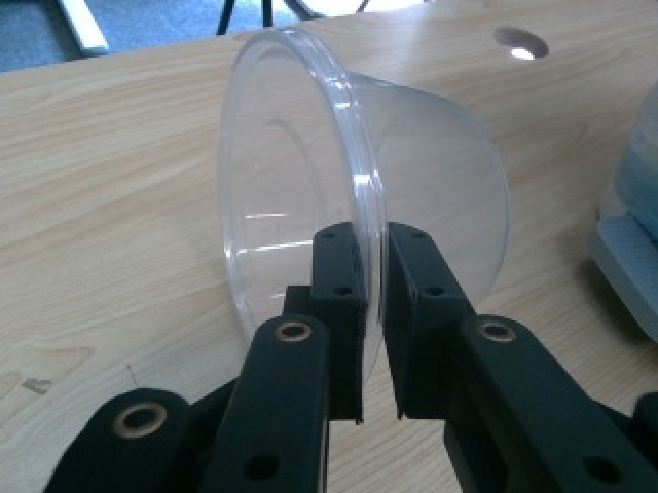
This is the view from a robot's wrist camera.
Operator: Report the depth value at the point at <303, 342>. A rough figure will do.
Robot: 3 in.
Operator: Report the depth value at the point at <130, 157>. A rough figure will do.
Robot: 9 in.
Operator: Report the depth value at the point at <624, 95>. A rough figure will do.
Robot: 14 in.
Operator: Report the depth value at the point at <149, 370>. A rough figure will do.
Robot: 7 in.
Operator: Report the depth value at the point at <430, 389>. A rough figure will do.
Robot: 3 in.
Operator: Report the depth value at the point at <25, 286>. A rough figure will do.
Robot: 7 in.
